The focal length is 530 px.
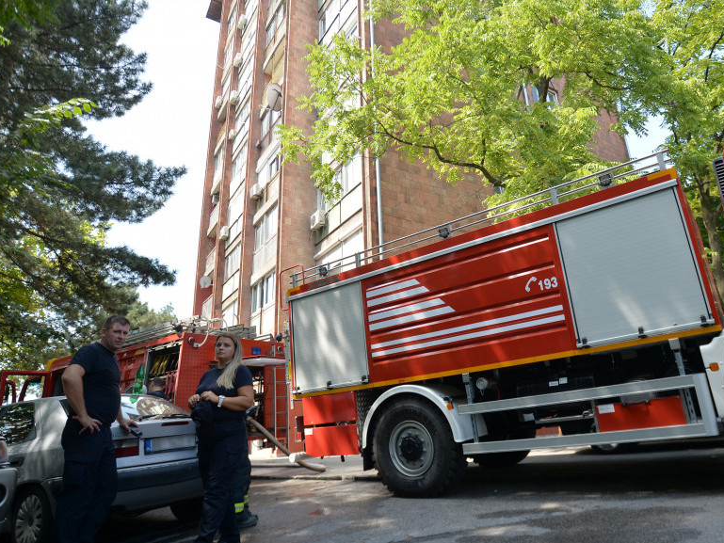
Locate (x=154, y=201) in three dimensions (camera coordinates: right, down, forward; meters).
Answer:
(-5.99, -2.02, 15.49)

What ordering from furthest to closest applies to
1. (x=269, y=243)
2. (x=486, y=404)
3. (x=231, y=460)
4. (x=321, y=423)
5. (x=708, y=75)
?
1. (x=269, y=243)
2. (x=708, y=75)
3. (x=321, y=423)
4. (x=486, y=404)
5. (x=231, y=460)

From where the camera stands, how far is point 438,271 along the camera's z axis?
5960 mm

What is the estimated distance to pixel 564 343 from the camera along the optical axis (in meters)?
5.03

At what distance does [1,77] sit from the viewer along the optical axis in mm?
11346

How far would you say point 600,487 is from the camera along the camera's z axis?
17.3 ft

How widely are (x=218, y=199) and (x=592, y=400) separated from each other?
30.4 m

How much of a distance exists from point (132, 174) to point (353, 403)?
11669mm

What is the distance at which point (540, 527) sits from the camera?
12.6 ft

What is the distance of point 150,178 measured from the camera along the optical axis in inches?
613

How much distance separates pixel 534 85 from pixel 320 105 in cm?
493

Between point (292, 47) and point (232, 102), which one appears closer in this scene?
point (292, 47)

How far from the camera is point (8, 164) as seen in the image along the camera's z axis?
8674 mm

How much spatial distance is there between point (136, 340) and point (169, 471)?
808cm

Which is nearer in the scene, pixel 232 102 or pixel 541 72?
pixel 541 72

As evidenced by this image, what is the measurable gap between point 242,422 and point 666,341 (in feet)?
12.2

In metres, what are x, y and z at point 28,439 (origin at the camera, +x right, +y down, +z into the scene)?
(-3.07, 1.55, 4.97)

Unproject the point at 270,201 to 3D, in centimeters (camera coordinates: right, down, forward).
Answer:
(-388, -298, 2264)

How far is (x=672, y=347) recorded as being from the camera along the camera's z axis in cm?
453

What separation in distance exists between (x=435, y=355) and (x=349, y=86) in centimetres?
870

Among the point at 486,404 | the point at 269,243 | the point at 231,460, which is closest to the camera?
the point at 231,460

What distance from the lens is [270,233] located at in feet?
72.9

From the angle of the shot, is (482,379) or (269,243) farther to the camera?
(269,243)
